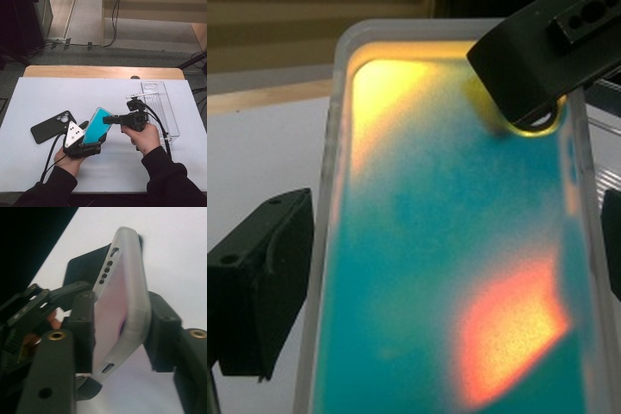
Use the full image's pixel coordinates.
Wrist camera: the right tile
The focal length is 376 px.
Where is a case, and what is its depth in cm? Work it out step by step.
Pixel: (440, 216)
Edge pixels: (316, 216), (597, 216)
Size in pixels = 597 - 316 = 281 px
Real size ~ 6.5 cm
Depth = focal length * real size / size in pixels = 376 * 6.5 / 281 = 8.7 cm
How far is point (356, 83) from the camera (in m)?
0.101
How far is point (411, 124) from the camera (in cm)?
9.7
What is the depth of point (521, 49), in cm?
9.3
